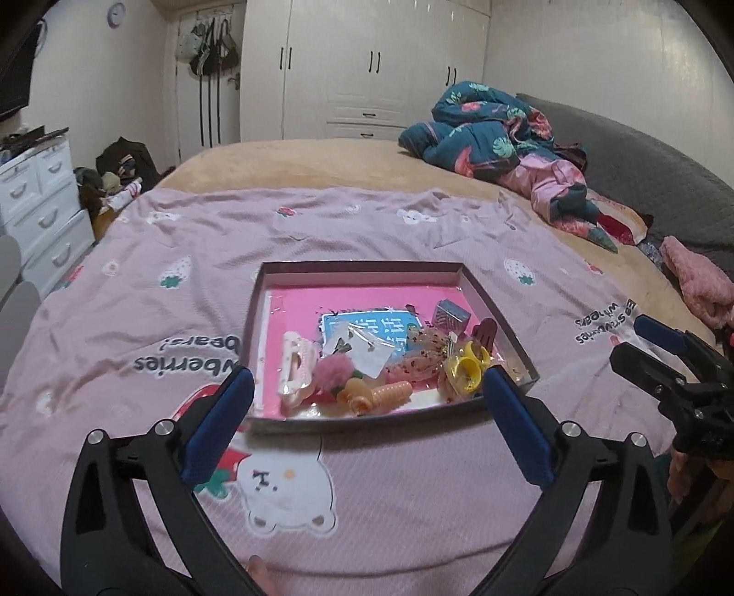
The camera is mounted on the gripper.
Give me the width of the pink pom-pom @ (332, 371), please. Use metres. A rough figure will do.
Probably around 0.04 metres.

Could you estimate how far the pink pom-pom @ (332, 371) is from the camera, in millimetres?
The pink pom-pom @ (332, 371) sits about 233 millimetres away.

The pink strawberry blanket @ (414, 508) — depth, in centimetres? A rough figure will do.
About 18 centimetres.

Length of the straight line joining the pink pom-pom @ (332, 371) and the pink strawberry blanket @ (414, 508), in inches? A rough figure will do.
The distance is about 5 inches.

